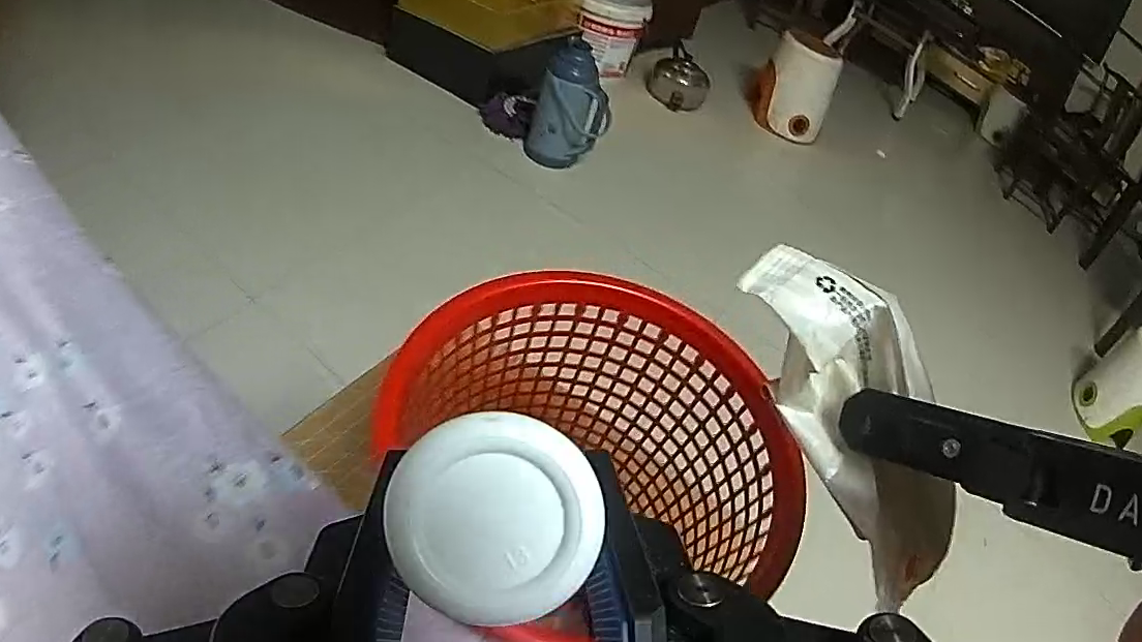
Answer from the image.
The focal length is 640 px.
1. nearer the camera? the red basket near (x=667, y=362) or the white bottle near (x=500, y=532)
white bottle
2. width of the white bottle near (x=500, y=532)? I need it in mm. A rough figure will do. Just the number.
28
